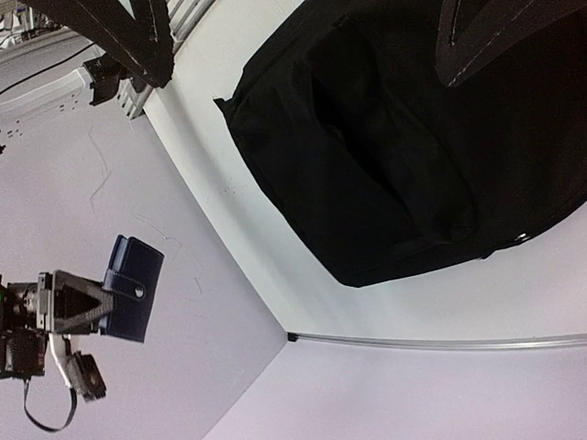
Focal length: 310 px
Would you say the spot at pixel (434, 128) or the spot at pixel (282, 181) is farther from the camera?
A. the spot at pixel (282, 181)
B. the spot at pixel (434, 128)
A
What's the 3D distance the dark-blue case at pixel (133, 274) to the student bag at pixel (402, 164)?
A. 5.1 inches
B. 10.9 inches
B
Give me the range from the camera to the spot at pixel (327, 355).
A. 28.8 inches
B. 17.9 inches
A
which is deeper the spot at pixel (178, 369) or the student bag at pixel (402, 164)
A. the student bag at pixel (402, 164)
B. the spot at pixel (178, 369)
B
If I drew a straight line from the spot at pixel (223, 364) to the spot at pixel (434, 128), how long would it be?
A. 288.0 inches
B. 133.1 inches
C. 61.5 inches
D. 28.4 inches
D
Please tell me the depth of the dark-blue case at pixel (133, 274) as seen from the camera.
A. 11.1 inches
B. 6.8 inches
A
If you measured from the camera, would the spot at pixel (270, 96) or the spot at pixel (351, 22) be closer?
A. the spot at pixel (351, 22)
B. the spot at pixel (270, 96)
A
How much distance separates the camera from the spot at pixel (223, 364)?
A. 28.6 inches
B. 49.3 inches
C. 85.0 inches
A
